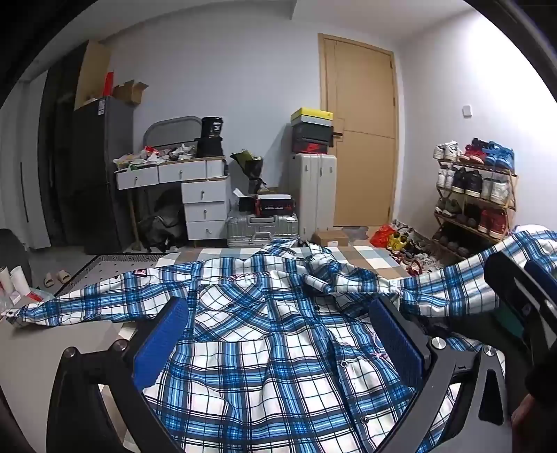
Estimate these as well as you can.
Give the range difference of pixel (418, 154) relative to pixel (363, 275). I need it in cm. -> 128.4
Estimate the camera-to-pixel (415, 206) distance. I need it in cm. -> 185.2
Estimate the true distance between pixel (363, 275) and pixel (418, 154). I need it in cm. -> 198.9
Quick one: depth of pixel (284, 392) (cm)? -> 24.3
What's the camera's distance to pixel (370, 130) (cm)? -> 186.5
